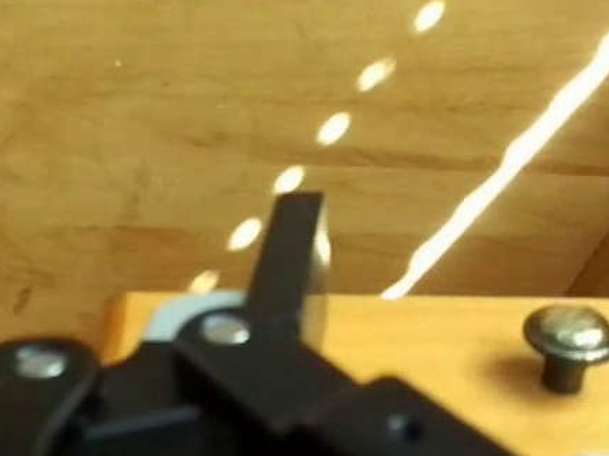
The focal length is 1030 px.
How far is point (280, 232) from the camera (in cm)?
14.2
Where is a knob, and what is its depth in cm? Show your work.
Pixel: (570, 334)
Edge pixels: (534, 311), (589, 368)
Apparent size = √((589 - 534)² + (368 - 311)²) = 79 px
Actual size ≈ 1.7 cm
Distance = focal length · actual size / apparent size = 1030 · 1.7 / 79 = 22.2 cm
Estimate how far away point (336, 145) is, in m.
0.41
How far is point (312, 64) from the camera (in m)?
0.40
